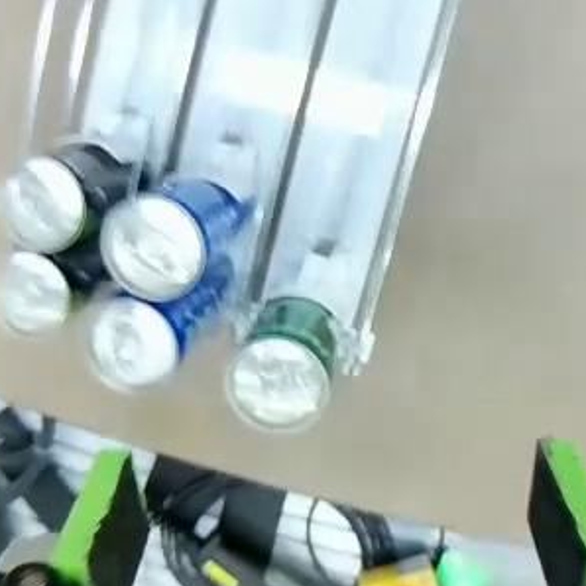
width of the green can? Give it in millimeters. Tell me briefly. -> Probably around 46 mm.
